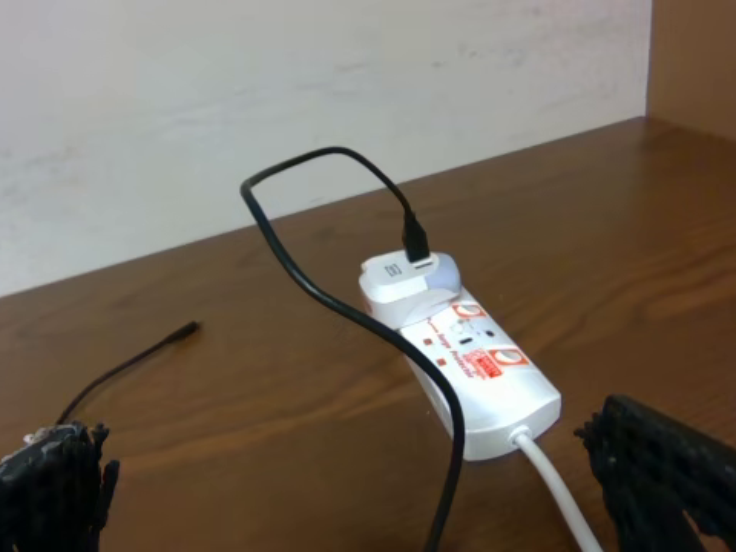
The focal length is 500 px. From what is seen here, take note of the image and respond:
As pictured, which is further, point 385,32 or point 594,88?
point 594,88

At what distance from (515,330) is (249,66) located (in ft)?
1.28

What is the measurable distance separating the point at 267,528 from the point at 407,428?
0.325 feet

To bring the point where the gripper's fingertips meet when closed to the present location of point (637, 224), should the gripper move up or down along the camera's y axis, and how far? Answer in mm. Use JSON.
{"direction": "up", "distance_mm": 80}

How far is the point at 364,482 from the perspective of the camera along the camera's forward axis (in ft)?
0.92

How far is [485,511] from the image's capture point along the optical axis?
0.838ft

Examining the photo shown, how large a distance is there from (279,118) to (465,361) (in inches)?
14.85

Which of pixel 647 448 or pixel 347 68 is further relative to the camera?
pixel 347 68

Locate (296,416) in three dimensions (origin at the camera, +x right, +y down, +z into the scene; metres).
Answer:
(-0.048, 0.094, 0.331)

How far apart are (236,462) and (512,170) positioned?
1.524 ft

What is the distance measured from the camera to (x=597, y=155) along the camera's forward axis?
0.60 meters

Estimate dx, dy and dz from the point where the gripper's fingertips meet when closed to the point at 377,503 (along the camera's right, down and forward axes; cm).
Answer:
(1.3, 8.8, 17.3)

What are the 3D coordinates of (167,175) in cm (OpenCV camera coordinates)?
(-23.2, -11.6, 55.8)

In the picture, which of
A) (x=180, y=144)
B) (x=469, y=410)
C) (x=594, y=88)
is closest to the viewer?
(x=469, y=410)

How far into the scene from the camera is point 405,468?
284 millimetres

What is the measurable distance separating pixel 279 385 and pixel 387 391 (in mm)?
80

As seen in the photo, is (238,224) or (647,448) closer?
(647,448)

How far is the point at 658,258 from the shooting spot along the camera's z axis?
0.41 meters

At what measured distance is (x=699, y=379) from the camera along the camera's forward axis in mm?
304

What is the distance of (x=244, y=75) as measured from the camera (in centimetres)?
53.2

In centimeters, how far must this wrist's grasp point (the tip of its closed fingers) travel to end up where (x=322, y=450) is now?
22.2

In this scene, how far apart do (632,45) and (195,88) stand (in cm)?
52.9

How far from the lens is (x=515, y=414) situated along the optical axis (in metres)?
0.28

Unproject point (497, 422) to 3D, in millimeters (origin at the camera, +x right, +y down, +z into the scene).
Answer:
(69, 78, 273)

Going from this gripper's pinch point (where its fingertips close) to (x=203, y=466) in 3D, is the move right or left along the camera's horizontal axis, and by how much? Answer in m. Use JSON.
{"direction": "left", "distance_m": 0.096}

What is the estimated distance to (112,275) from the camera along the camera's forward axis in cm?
56.0

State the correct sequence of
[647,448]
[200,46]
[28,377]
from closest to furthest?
1. [647,448]
2. [28,377]
3. [200,46]
